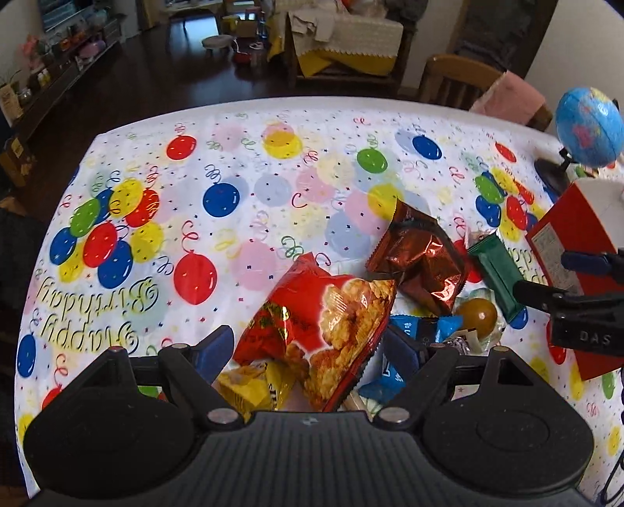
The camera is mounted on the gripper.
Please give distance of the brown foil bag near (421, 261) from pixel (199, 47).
312.1 cm
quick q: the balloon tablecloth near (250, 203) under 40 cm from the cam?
Yes
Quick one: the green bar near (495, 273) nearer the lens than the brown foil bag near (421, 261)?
No
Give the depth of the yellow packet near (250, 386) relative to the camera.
16.7 cm
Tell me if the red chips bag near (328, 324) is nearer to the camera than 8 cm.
No
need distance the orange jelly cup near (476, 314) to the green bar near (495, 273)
7.0 cm
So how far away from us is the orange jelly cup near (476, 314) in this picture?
21.6 cm
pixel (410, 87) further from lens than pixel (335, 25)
Yes
